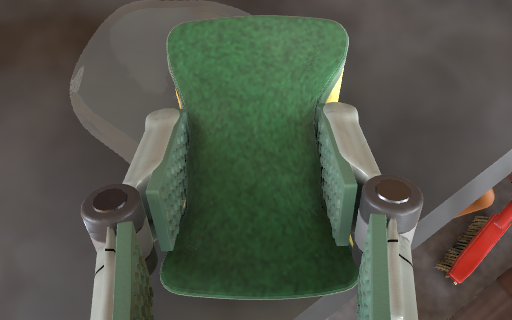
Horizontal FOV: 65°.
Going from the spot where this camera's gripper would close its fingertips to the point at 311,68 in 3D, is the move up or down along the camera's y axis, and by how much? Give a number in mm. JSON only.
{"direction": "up", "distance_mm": 30}

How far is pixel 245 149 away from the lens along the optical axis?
0.428ft

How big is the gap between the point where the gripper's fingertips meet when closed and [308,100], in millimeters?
27

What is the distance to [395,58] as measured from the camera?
0.174 m

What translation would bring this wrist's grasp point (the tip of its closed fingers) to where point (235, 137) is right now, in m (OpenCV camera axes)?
(-0.006, -0.006, -0.004)

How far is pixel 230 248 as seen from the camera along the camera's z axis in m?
0.122

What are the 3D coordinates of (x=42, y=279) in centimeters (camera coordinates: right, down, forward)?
(-8.0, 4.5, 15.2)

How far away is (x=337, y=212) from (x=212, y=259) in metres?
0.040

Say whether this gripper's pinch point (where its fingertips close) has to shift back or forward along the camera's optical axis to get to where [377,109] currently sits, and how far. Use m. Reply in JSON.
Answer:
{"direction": "forward", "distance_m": 0.032}

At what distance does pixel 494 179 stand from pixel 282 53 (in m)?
0.102

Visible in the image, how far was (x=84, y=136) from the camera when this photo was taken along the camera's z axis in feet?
0.550

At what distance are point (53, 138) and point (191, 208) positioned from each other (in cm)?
7.8

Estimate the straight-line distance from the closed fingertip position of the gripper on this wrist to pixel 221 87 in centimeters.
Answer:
2.6

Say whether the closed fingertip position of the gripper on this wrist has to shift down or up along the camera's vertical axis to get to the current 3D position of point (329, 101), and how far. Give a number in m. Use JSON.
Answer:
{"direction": "up", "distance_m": 0.020}

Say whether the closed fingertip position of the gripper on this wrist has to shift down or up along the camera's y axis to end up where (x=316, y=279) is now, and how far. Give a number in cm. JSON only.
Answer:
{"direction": "down", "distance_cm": 3.6}

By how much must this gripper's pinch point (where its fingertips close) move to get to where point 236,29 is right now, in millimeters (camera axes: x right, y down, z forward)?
(-6, -45, 7)

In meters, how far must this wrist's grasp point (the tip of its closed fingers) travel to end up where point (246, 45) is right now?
0.039

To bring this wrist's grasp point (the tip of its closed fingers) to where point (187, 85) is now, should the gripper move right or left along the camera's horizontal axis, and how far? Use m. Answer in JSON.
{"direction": "left", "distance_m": 0.023}

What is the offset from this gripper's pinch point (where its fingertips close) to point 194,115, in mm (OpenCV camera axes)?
(-20, -14, 2)

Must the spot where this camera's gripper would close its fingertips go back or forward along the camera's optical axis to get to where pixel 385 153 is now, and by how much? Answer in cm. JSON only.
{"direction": "forward", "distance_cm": 2.6}
